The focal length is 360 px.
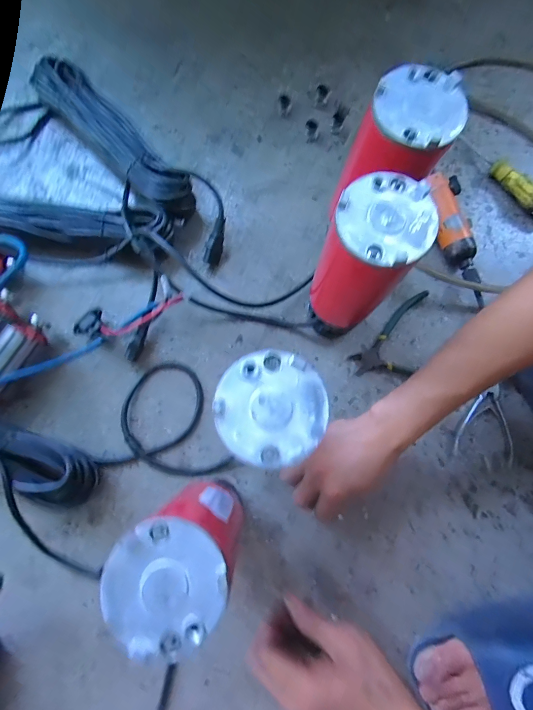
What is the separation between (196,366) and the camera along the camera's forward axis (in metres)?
0.480

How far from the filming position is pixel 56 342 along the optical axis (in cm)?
49.3

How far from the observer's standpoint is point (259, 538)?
1.441 feet

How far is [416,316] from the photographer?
50.1 centimetres

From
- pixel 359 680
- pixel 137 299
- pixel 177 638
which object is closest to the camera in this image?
pixel 177 638

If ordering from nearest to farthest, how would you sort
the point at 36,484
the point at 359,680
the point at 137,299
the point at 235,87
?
the point at 359,680 < the point at 36,484 < the point at 137,299 < the point at 235,87

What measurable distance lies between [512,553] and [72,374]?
1.973ft

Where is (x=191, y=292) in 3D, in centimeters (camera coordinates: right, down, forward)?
(-9.9, -8.4, 47.6)

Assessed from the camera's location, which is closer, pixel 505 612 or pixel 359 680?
pixel 359 680

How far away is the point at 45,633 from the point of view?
0.419 meters

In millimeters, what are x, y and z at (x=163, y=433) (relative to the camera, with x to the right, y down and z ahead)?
(-133, 101, 463)

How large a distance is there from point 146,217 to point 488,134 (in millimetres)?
540

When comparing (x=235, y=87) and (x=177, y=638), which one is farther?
(x=235, y=87)

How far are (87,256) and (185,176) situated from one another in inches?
6.84

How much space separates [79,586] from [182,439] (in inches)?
8.03

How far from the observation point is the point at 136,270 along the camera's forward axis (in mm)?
502

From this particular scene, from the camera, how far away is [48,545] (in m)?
0.428

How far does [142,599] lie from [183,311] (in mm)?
337

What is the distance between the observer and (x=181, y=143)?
548 millimetres

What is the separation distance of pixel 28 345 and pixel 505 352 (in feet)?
1.748

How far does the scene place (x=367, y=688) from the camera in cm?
28.2

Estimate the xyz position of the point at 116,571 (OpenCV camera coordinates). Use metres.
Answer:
(-0.091, 0.131, 0.218)

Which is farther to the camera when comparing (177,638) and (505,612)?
(505,612)
